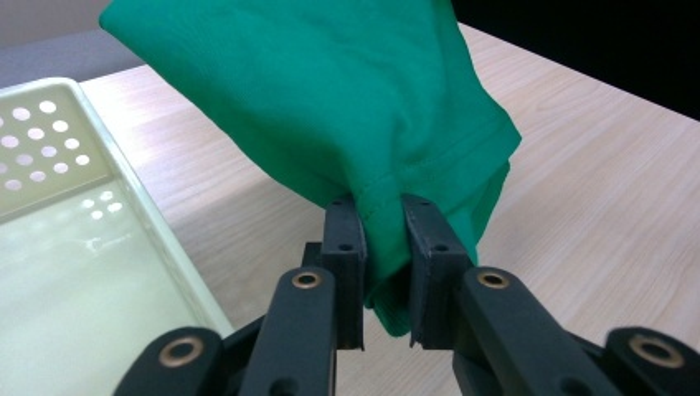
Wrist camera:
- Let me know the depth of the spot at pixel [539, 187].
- ~31.3 cm
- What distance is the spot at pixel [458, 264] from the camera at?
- ~7.7 cm
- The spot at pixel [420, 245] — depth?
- ~8.3 cm
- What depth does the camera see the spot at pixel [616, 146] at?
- ~36.0 cm
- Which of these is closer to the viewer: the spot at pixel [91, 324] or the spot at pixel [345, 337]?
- The spot at pixel [345, 337]
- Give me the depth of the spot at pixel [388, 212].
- ~10.2 cm
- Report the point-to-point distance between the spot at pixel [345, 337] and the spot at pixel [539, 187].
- ~28.8 cm
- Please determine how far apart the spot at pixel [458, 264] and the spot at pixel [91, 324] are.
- ~23.3 cm
